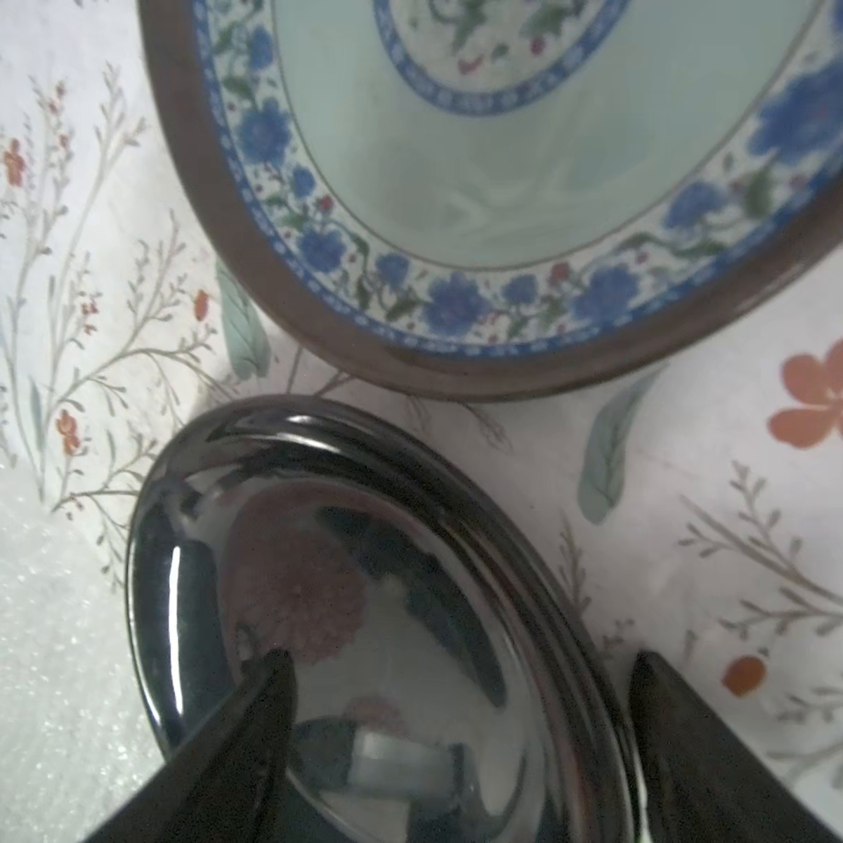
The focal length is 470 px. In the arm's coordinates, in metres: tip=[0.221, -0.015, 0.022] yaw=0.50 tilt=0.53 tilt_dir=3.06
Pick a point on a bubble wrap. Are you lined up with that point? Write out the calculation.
Bubble wrap: at (21, 742)
Where the gripper would land: (482, 657)
Gap right in the picture ≈ -0.281 m
Gap up in the picture ≈ -0.149 m
Picture right, in the arm's axes = (cos(yaw), sin(yaw)) = (cos(0.50), sin(0.50)) = (0.878, 0.479)
Picture up, in the arm's axes = (-sin(yaw), cos(yaw)) = (-0.479, 0.878)
Move = gap right * picture right + gap up * picture up = -0.281 * (0.878, 0.479) + (-0.149) * (-0.479, 0.878) = (-0.175, -0.265) m
New position = tip + move = (0.221, -0.015) + (-0.175, -0.265) = (0.046, -0.280) m
Length of the move = sqrt((-0.175)^2 + (-0.265)^2) = 0.318 m
Lined up (within 0.02 m)? 0.318 >= 0.02, so no
